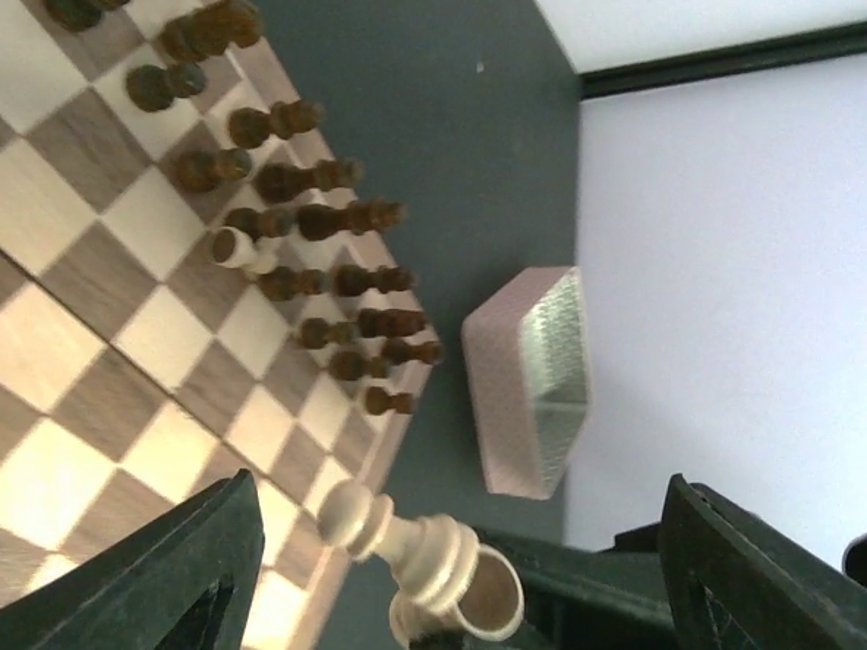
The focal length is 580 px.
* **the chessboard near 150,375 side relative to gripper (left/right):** Left
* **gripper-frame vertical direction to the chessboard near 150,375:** Down
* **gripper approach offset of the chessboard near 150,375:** 10 centimetres
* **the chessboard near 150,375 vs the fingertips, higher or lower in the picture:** Higher
